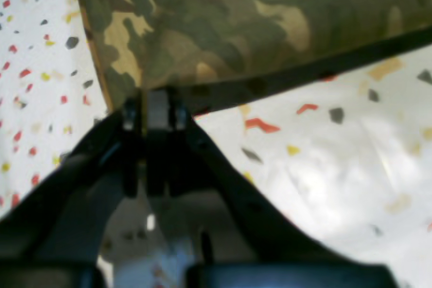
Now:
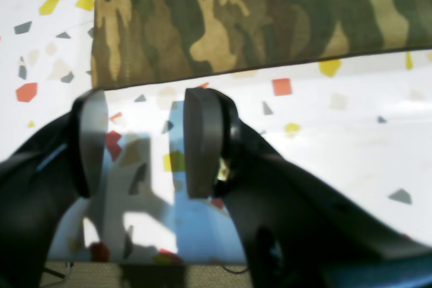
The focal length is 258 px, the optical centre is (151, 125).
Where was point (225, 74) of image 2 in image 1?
hidden
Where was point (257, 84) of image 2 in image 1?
hidden
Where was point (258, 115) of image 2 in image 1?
hidden
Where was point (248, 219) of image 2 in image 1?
on the gripper
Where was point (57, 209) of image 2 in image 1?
on the gripper
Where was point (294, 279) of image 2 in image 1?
on the gripper
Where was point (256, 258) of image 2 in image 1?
on the gripper
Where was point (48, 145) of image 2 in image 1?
on the gripper
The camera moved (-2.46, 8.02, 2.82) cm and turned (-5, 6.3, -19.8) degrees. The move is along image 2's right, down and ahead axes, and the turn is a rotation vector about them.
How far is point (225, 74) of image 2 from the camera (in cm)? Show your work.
In image 1: hidden, so can't triangulate
Depth ≈ 13.4 cm
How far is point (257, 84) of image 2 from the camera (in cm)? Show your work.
In image 1: hidden, so can't triangulate
Depth ≈ 13.0 cm
